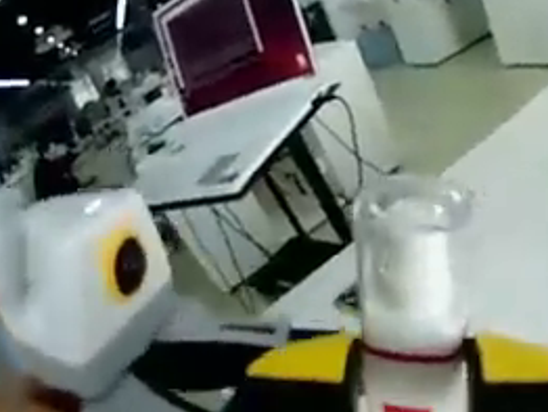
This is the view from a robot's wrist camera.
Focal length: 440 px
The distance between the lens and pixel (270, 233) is 207.8cm.
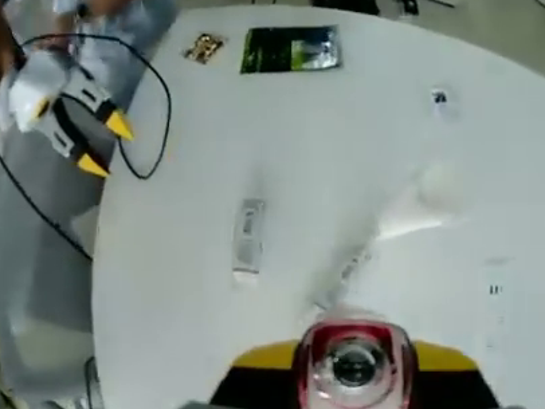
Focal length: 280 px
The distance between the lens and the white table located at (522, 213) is 31.2cm.
